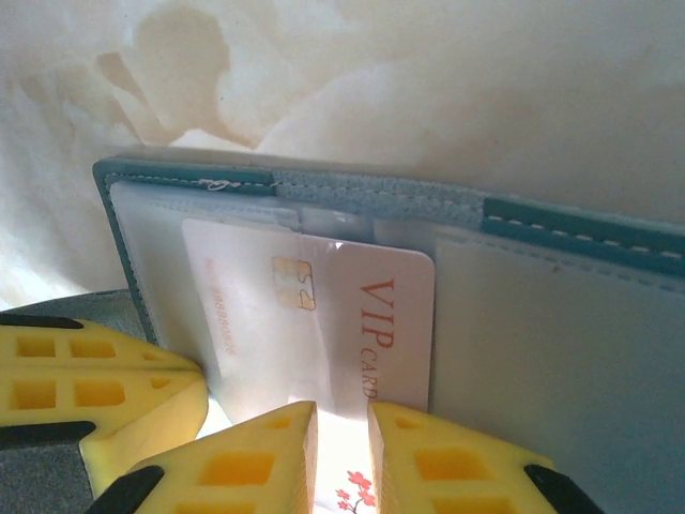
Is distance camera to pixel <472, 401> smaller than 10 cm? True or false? True
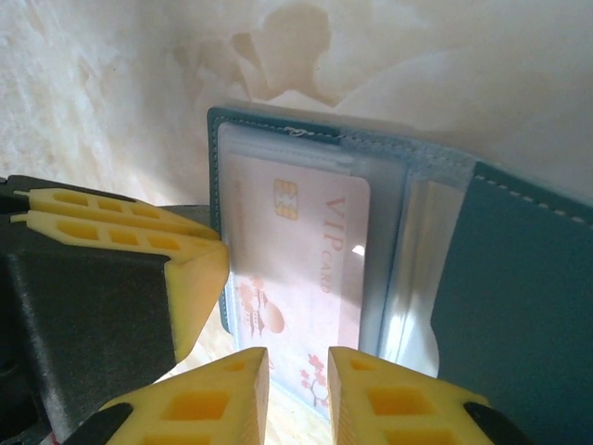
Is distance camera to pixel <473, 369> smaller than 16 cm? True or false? True
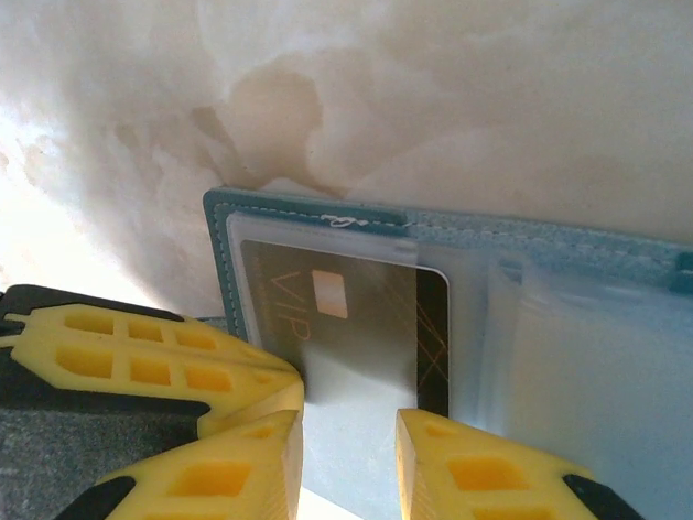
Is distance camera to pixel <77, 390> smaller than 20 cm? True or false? True
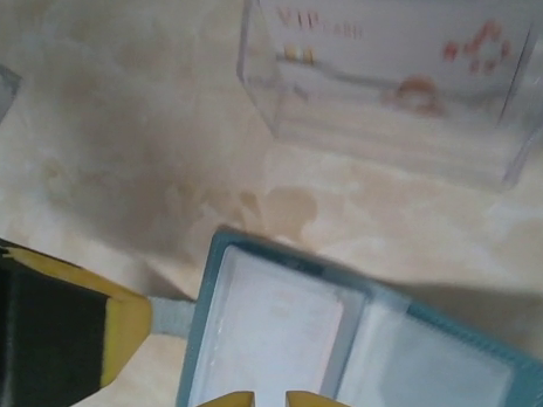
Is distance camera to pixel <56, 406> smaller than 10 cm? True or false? False
